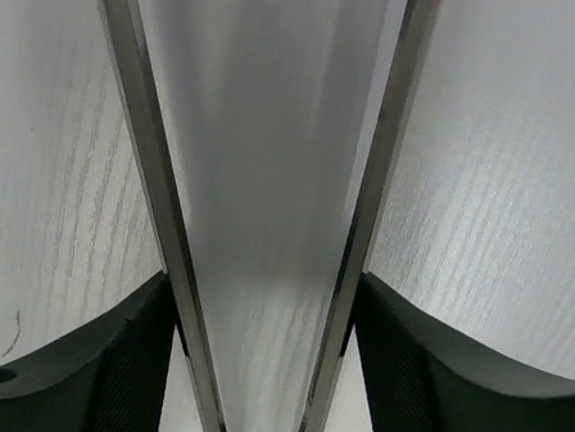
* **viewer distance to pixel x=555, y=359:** 16 centimeters
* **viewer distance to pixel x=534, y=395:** 6 centimeters
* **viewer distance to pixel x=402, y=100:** 13 centimeters
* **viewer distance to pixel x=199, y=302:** 15 centimeters
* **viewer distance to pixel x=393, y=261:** 15 centimeters
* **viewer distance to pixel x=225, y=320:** 16 centimeters
